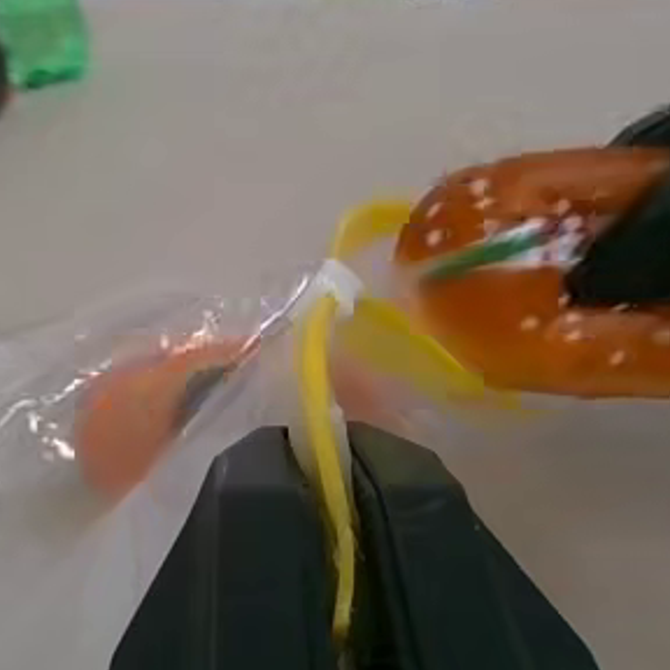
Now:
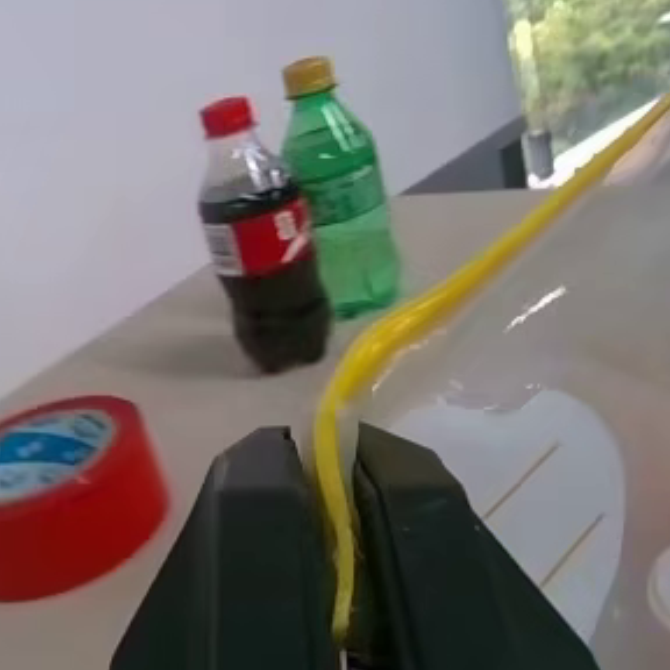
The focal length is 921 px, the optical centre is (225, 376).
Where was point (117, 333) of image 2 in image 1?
out of view
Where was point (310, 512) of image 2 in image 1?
on the gripper
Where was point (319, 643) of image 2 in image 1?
on the gripper
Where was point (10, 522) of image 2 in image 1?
out of view
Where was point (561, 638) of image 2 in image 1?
on the gripper
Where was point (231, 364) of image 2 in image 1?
out of view
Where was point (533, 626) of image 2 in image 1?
on the gripper
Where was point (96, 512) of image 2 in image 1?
out of view
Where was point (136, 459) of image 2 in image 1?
out of view
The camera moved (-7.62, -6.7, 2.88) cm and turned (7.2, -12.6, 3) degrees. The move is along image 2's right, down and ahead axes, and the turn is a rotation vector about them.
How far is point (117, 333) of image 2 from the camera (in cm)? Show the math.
Same point in image 1: out of view, so can't triangulate
Depth: about 68.5 cm
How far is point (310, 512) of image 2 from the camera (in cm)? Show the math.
Same point in image 1: it moves with the camera, so can't triangulate
Depth: about 7.6 cm
